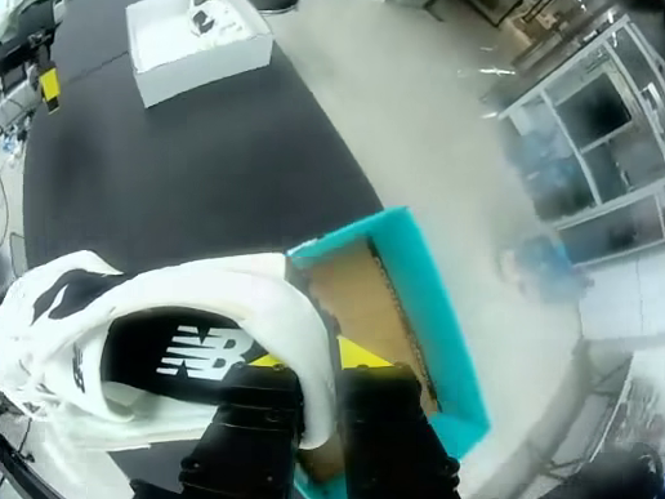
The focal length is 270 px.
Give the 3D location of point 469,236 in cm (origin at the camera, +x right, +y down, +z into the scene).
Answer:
(87.4, -7.5, 157.9)

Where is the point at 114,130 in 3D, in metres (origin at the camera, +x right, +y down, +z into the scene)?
(-0.444, -0.237, 0.381)

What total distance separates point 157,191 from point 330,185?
314 millimetres

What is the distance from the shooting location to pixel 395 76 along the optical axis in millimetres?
1716

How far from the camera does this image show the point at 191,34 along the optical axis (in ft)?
1.530

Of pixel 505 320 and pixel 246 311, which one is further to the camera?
pixel 505 320

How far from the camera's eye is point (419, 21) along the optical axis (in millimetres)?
2092

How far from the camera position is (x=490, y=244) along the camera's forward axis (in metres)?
1.621

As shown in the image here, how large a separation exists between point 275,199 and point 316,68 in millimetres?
1559

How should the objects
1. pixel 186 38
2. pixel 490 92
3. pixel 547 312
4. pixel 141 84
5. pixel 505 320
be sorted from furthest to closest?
pixel 490 92 → pixel 547 312 → pixel 505 320 → pixel 186 38 → pixel 141 84

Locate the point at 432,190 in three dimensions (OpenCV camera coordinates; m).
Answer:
(0.612, -0.358, 1.562)

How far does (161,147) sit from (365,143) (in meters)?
1.281

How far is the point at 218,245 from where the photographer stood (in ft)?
1.349

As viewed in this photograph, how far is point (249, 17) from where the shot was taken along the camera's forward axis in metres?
0.417

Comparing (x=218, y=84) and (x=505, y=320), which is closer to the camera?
(x=218, y=84)

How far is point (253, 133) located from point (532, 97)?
97.76 inches

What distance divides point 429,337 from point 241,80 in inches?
24.22

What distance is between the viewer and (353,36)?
67.73 inches

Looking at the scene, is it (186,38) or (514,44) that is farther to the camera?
(514,44)

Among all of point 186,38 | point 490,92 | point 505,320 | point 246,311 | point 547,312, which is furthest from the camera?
point 490,92

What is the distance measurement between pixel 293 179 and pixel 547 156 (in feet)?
8.199

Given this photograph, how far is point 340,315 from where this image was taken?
0.442m

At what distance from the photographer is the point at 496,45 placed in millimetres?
2599
